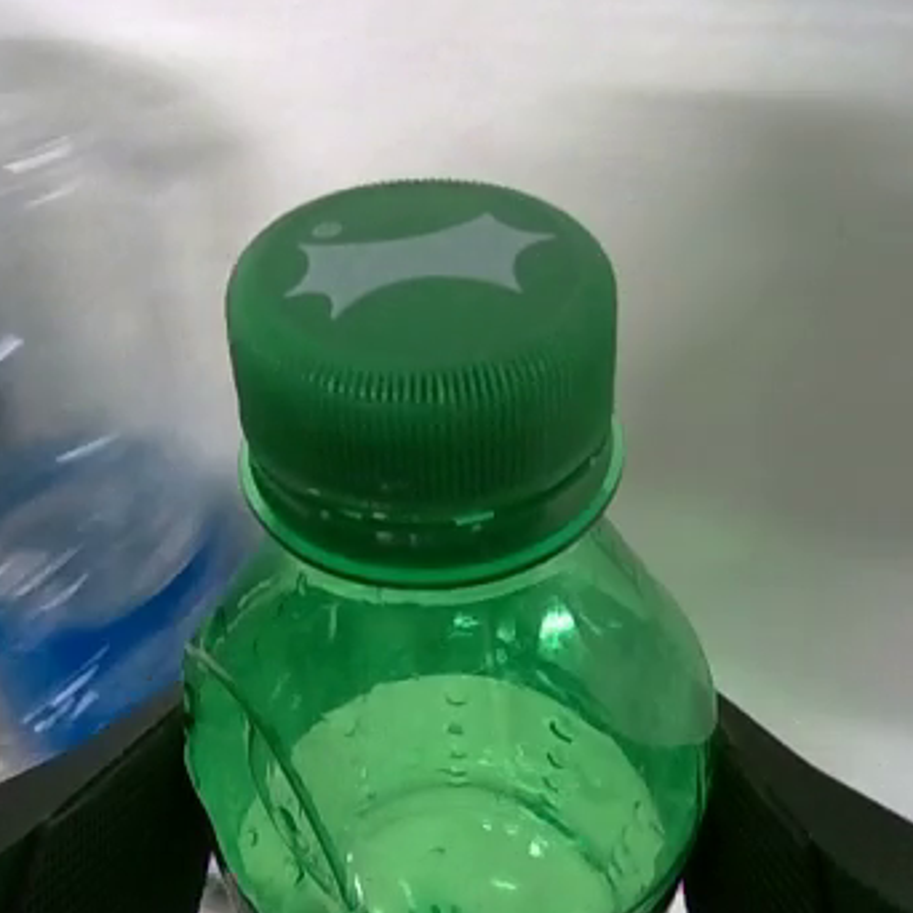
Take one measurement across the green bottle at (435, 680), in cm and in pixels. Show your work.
Actual size ≈ 5.9 cm
Edge pixels: (185, 680), (711, 680)
Apparent size = 711 - 185 = 526 px
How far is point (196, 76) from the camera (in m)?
0.185
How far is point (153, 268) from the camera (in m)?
0.221
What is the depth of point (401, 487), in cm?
8.6
